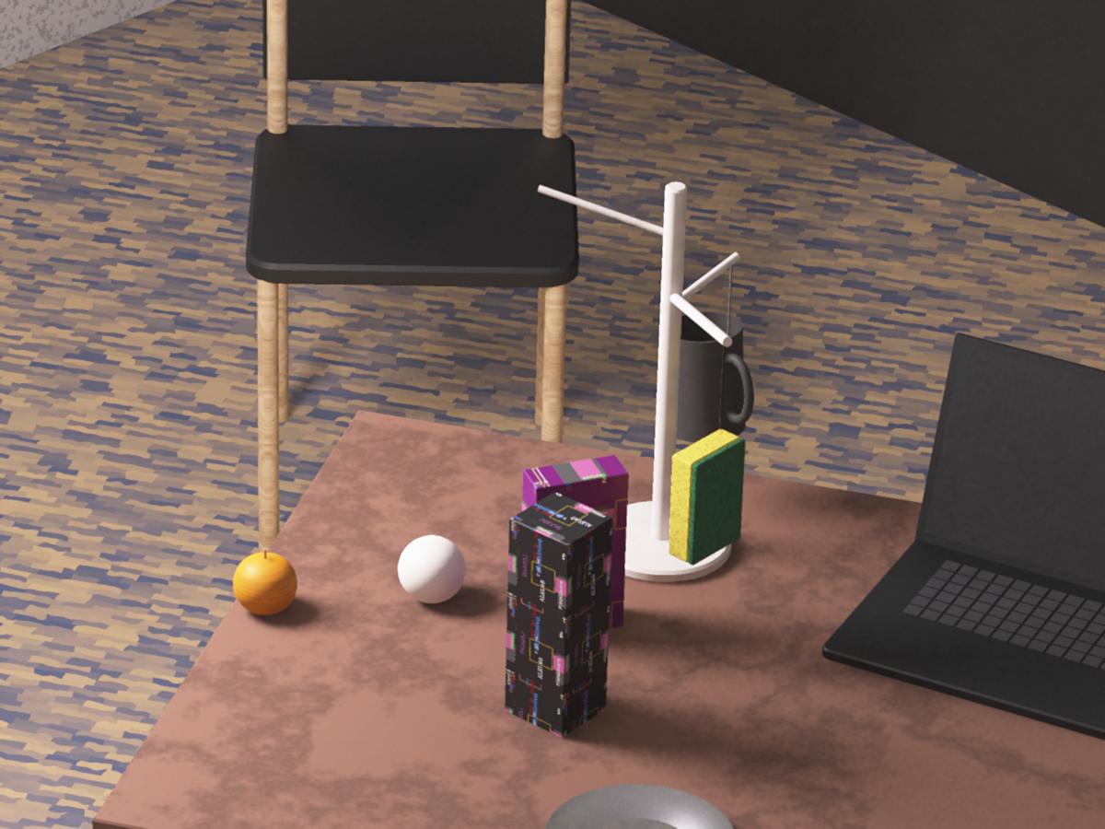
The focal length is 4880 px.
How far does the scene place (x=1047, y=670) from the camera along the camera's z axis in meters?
4.727

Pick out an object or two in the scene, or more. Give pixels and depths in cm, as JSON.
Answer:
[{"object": "sponge", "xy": [706, 496], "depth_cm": 466.2}, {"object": "ball", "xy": [432, 569], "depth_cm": 478.5}]

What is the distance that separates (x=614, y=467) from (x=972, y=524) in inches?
16.16

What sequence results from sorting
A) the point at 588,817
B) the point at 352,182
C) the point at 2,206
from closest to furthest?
the point at 588,817 → the point at 352,182 → the point at 2,206

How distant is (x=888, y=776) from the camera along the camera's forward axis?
15.031 feet

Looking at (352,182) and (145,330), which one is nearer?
(352,182)

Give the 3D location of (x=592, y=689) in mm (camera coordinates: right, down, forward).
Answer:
(38, 261, 4637)

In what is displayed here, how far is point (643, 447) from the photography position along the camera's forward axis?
692.2 centimetres

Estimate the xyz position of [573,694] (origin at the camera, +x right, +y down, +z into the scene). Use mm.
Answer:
(20, 265, 4613)

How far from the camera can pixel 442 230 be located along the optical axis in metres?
6.491

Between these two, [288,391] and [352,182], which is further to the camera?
[288,391]

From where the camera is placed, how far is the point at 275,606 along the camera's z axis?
15.671 ft

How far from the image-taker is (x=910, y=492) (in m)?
6.832

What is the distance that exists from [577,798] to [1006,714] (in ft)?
1.477

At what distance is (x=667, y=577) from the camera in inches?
191.52

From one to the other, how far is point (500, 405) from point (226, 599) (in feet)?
2.127

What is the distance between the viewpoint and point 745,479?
505.1 cm

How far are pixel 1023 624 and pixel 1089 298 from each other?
259.4 centimetres
